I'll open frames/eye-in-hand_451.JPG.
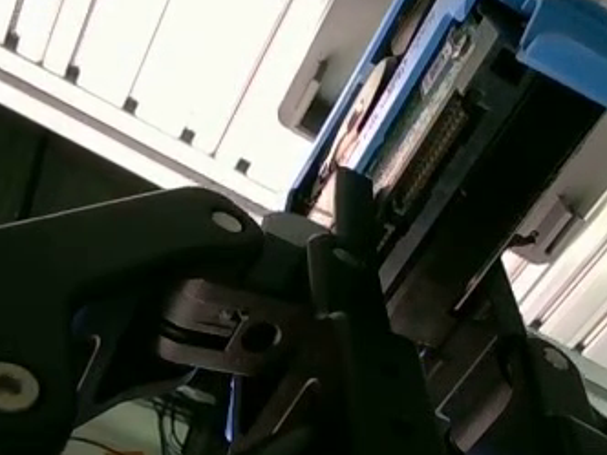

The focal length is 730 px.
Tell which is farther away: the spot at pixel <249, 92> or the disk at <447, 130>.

The spot at pixel <249, 92>.

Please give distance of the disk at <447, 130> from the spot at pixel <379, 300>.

4.0 centimeters.

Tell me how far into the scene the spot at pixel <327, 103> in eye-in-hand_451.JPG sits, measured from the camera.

45.2 centimeters.

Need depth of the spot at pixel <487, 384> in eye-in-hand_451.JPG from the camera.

12.4 centimeters.

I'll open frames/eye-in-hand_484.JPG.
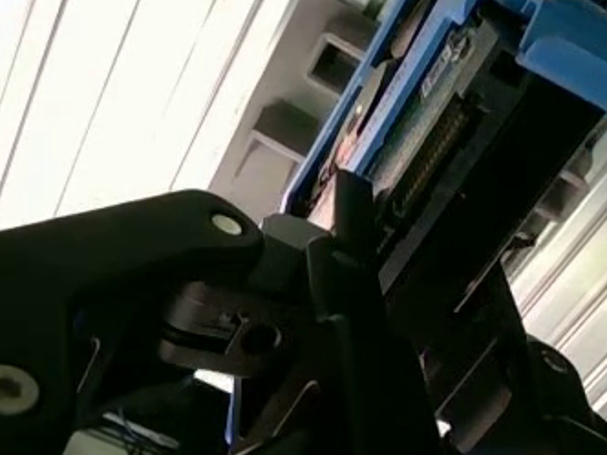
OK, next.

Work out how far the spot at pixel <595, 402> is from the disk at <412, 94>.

45.3 centimeters.

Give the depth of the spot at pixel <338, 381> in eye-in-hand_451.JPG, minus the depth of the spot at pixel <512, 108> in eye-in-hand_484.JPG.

-3.6 centimeters.

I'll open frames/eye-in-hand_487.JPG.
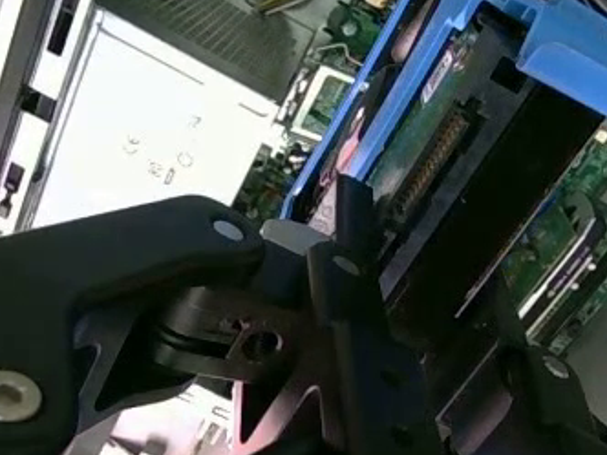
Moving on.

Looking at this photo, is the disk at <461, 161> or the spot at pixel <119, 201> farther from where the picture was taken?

The spot at pixel <119, 201>.

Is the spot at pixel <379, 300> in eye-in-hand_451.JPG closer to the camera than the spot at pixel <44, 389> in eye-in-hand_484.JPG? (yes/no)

No.

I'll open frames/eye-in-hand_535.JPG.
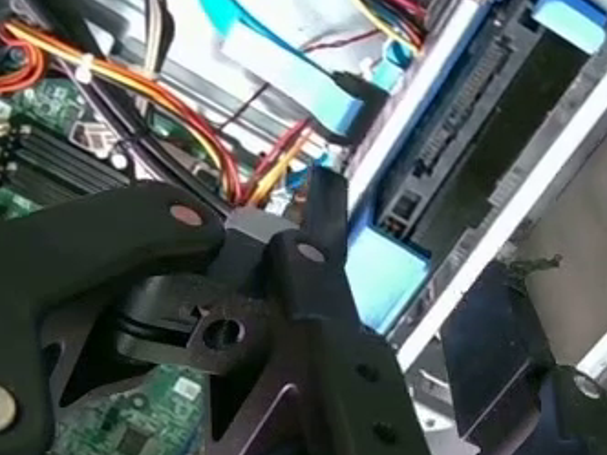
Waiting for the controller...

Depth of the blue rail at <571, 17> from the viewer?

16.2 centimeters.

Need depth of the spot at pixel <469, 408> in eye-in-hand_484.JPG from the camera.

12.4 centimeters.

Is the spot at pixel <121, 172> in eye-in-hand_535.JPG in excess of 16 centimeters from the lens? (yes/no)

Yes.

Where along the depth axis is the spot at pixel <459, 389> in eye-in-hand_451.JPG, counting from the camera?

13.0 centimeters.

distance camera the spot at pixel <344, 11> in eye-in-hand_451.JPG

42.9 centimeters.

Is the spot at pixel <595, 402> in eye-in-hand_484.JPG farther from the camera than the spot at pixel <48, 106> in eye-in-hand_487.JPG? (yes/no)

Yes.

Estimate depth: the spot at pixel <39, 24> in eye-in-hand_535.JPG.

24.4 centimeters.

